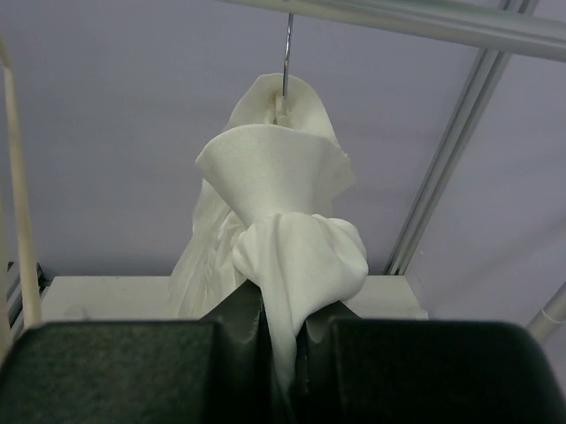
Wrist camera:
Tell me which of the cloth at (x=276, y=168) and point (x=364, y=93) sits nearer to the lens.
the cloth at (x=276, y=168)
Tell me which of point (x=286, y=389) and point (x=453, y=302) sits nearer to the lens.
point (x=286, y=389)
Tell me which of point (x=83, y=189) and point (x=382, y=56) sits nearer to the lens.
point (x=382, y=56)
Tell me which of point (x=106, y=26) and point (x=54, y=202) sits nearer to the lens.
point (x=106, y=26)
